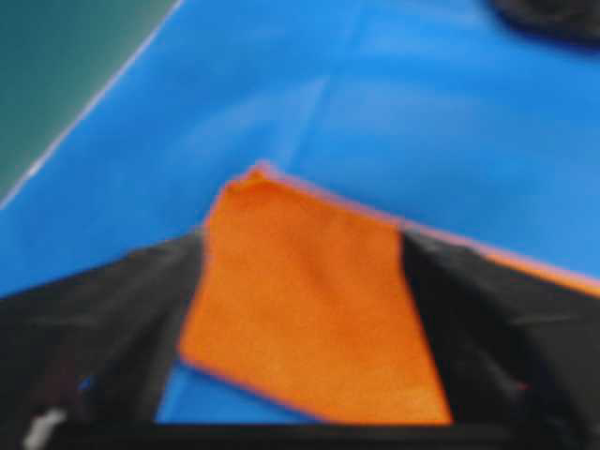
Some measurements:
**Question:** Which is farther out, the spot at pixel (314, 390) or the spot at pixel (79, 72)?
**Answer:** spot at pixel (79, 72)

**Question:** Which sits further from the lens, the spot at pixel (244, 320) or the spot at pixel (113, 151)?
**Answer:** spot at pixel (113, 151)

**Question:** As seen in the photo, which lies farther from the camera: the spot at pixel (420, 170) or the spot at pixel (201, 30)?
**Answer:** spot at pixel (201, 30)

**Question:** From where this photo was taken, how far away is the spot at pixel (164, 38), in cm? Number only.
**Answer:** 52.1

